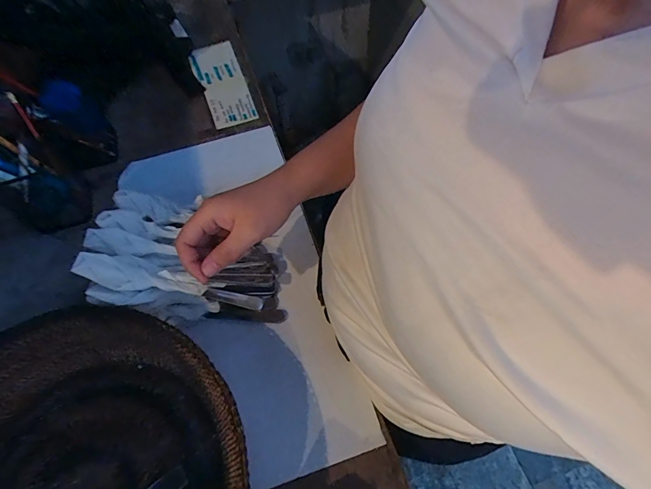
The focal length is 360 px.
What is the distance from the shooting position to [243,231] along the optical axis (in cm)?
32.2

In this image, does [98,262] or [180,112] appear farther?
[180,112]

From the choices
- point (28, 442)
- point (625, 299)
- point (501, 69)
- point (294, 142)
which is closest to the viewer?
point (625, 299)

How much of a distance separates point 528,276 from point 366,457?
27.7cm

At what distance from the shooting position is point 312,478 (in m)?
0.333

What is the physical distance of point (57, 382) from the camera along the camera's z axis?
1.216 feet

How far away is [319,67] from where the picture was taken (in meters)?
1.263

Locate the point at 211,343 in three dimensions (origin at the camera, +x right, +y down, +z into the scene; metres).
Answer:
(-0.126, 0.109, 0.397)

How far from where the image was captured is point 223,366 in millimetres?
390

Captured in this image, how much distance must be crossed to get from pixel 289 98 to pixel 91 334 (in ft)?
3.452

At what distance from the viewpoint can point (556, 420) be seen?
0.141 metres

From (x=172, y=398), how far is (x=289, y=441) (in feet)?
0.407

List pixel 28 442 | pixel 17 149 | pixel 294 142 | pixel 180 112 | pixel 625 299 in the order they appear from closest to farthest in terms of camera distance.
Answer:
1. pixel 625 299
2. pixel 28 442
3. pixel 17 149
4. pixel 180 112
5. pixel 294 142

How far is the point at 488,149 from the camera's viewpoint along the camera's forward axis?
0.511ft

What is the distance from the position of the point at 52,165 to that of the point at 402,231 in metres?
0.478

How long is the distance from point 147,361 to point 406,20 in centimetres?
106.2

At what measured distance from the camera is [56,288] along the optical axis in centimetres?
43.6

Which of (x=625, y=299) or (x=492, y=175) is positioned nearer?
(x=625, y=299)

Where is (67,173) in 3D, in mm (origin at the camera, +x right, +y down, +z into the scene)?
(-338, -92, 473)

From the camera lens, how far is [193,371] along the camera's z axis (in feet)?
1.140

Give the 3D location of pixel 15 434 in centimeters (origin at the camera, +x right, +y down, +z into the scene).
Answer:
(-29.5, 18.1, 34.5)

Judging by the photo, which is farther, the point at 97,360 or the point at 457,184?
the point at 97,360

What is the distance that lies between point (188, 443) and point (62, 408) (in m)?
0.133
